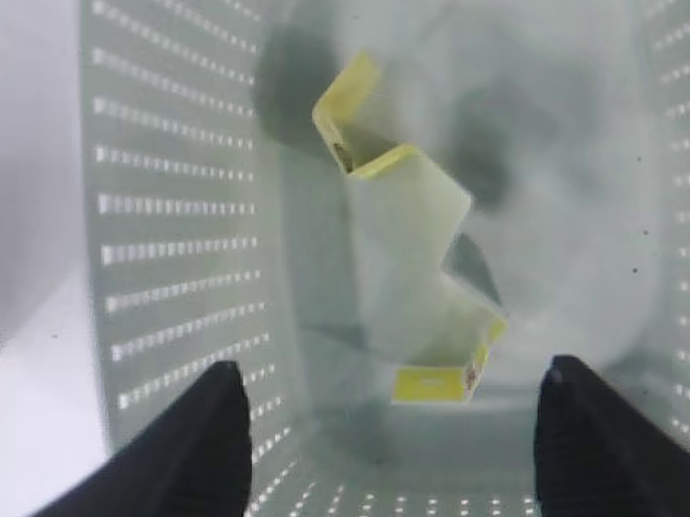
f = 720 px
**How far away from the viewer does the surface at (208, 429) sit? Roughly is fine. Tell me briefly.**
About 10 cm from the camera.

**What is the distance between the surface at (141, 374) and the surface at (558, 331), measured point to point? Roughly is fine. Answer in a sentence.**
It's about 13 cm.

**What's the distance to the surface at (645, 82) from the camera position? Roughly is fine. Tell me briefly.**
21 cm.

**How far from the camera would you say the surface at (541, 148) is? Roughly is fine. Tell me briefly.**
About 22 cm from the camera.

**How far off is the surface at (558, 331) from whoever took this picture? Roughly is fine. Tell me briefly.**
About 23 cm.

**is the camera less than 10 cm away from the surface at (141, 374)**
no

**Depth estimate for the surface at (651, 321), please. Roughly is fine. Tell me briefly.**
Approximately 22 cm.

